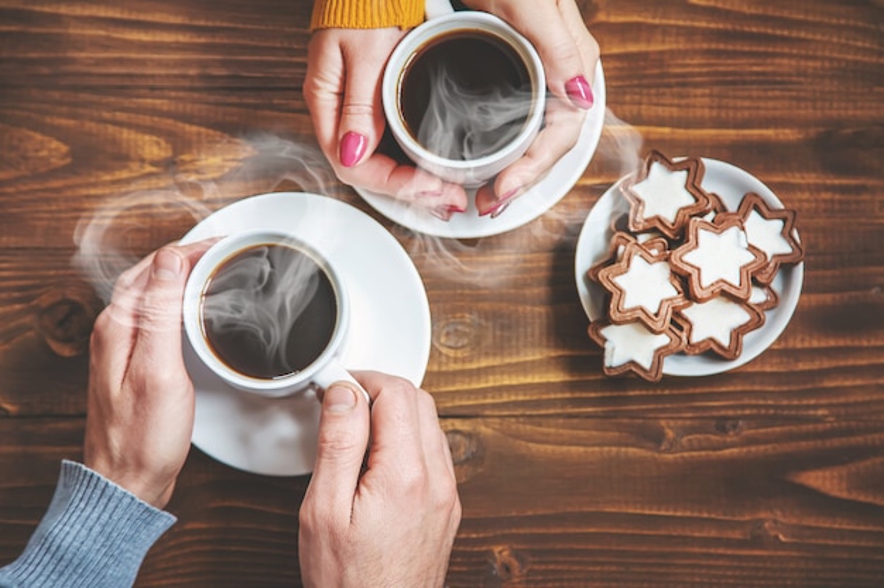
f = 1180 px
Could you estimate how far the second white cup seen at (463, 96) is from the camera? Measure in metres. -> 0.626 metres
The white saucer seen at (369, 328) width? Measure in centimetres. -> 15.0 centimetres
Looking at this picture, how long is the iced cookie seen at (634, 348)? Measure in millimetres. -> 50 millimetres
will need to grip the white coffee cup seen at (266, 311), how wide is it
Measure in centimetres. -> 8.3 centimetres
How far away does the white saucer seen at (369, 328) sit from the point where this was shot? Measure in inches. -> 25.0 inches
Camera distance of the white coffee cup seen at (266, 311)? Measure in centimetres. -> 62.9 centimetres
